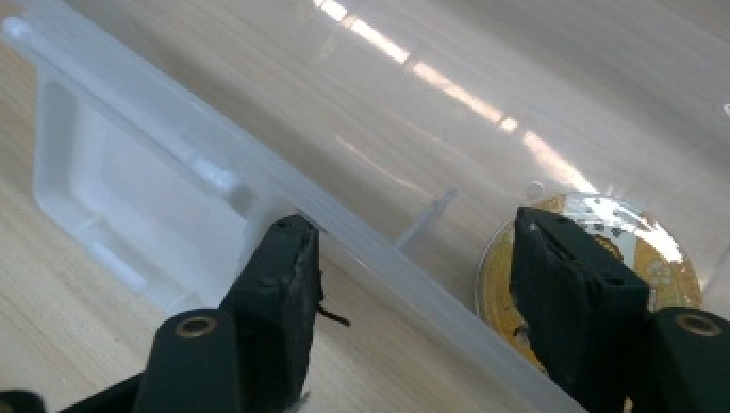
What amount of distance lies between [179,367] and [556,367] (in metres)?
0.061

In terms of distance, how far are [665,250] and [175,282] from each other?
173mm

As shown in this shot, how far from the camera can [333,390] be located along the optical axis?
16.5 cm

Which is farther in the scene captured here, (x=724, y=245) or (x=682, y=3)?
(x=682, y=3)

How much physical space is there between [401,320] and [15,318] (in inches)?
5.82

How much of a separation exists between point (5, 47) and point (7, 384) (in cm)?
14.6

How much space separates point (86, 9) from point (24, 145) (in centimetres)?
6.8

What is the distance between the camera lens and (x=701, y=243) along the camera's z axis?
0.173 meters

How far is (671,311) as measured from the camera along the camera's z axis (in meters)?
0.068

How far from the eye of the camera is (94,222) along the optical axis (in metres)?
0.184

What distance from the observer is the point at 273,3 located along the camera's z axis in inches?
8.29

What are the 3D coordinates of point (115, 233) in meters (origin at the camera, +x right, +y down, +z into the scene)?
(-0.097, 0.010, 0.182)

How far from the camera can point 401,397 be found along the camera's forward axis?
0.537ft

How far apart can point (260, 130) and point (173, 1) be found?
0.259 feet

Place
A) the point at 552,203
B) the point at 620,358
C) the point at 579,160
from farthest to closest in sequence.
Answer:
the point at 579,160
the point at 552,203
the point at 620,358

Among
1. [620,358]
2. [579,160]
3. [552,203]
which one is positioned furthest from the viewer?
[579,160]

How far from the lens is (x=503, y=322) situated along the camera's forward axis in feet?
0.473

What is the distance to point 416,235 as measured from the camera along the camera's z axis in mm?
179

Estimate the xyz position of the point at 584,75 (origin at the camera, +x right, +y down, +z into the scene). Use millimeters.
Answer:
(93, -55, 194)

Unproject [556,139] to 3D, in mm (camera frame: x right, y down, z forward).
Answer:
(78, -27, 187)

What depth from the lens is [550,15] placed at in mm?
202

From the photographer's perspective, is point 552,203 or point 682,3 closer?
point 552,203

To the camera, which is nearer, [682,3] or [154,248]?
[154,248]
